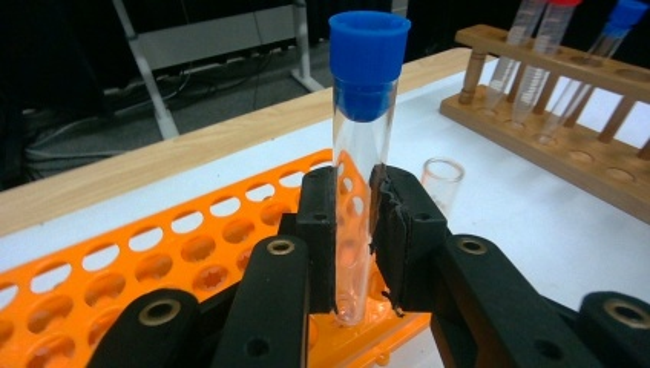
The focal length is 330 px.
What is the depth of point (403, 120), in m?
0.352
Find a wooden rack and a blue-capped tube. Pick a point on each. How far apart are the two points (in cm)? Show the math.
Wooden rack: pixel (592, 160), depth ≈ 27.0 cm
Blue-capped tube: pixel (367, 32), depth ≈ 5.3 cm
Gap in the image plane ≈ 21.3 cm
Depth gap = 27.0 - 5.3 = 21.7 cm
Straight-line distance = √(gap in the image plane² + depth gap²) = √(21.3² + 21.7²) = 30.4 cm
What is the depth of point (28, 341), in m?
0.140
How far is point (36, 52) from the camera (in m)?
1.272
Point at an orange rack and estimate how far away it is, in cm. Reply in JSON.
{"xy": [181, 249], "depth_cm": 17.3}
